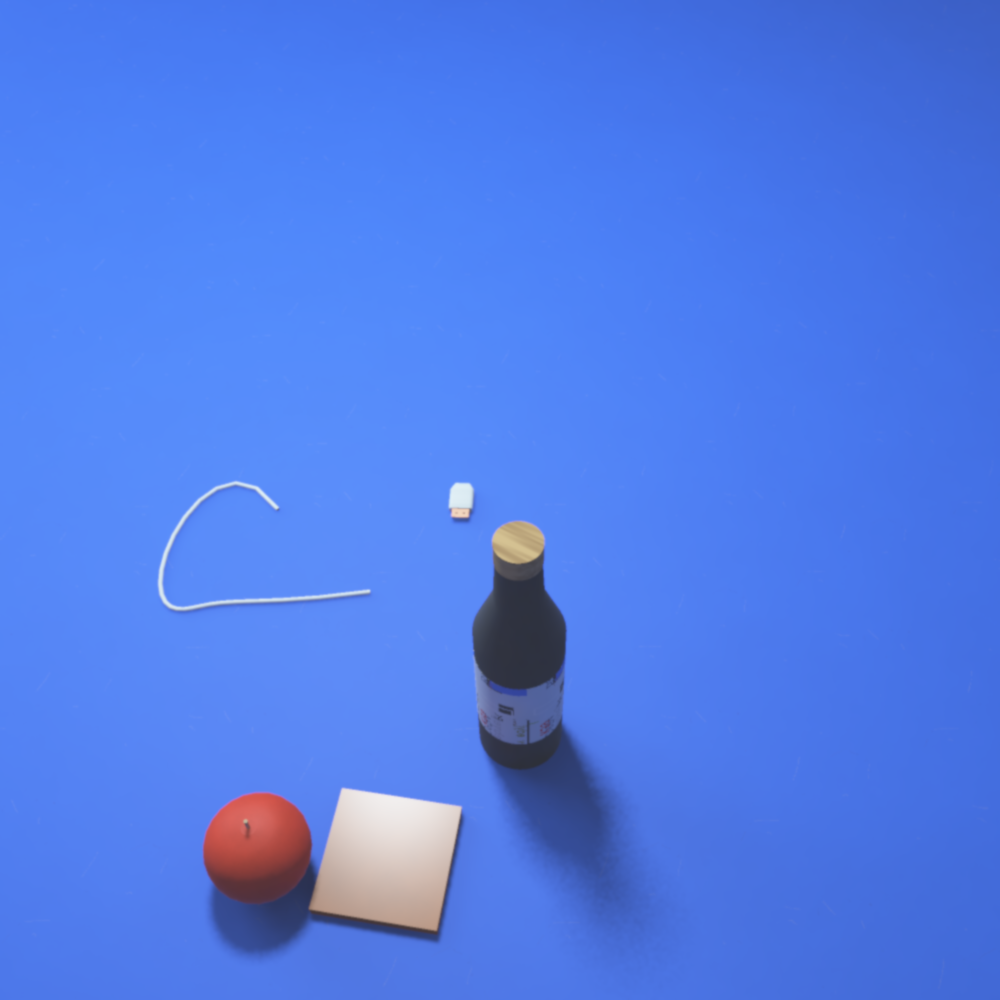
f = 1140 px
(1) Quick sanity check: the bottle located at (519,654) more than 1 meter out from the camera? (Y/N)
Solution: N.
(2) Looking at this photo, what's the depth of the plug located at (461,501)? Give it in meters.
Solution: 0.952
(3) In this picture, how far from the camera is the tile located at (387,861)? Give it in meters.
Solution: 0.759
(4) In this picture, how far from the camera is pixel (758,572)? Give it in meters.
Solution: 0.910
